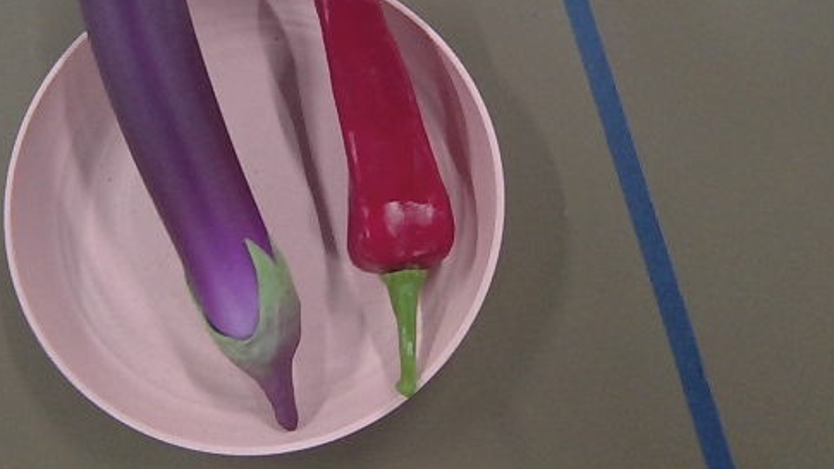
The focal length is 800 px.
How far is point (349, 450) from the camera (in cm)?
31.6
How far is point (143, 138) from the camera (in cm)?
29.1
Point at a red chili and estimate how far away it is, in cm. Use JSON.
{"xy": [399, 210], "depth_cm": 29.6}
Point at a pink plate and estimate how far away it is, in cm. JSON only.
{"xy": [98, 280], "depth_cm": 33.3}
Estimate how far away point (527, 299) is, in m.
0.320
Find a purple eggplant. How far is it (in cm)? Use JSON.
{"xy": [140, 30], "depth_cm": 29.2}
